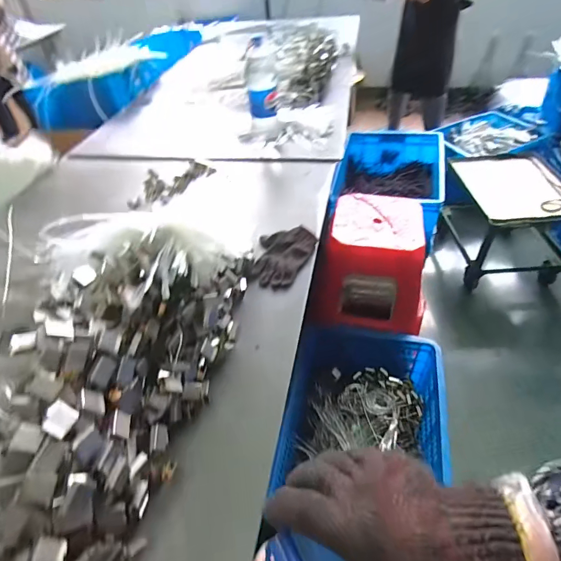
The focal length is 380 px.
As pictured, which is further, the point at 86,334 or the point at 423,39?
the point at 423,39

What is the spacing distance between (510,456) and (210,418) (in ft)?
4.199

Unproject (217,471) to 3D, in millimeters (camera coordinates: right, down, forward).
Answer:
(-99, 302, 594)

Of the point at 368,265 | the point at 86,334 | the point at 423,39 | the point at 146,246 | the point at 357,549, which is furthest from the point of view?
the point at 423,39

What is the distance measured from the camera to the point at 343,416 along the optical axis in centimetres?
127.8

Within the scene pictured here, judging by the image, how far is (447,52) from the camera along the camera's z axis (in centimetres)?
217.5

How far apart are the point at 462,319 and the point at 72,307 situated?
157.0 centimetres

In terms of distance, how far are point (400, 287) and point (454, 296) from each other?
71.7cm

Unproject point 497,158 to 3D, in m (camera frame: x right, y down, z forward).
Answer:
(0.961, -0.540, 1.659)

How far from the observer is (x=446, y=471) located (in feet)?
2.956

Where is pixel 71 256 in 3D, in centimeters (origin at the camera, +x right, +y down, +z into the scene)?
(-37.5, -4.4, 67.5)

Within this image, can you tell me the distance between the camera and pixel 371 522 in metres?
0.241

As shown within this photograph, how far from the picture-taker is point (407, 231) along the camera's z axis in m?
1.080

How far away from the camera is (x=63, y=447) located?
0.440 m

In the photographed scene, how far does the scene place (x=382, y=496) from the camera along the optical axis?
0.259m

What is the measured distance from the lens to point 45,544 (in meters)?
0.409

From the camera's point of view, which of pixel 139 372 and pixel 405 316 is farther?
pixel 405 316

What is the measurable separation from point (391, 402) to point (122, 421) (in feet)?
2.955

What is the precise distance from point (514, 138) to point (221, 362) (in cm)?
200.0

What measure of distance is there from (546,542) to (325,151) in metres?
1.240

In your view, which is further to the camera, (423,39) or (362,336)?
(423,39)

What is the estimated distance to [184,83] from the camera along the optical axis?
5.816 feet

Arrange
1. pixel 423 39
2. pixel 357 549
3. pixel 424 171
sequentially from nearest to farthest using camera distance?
pixel 357 549
pixel 424 171
pixel 423 39
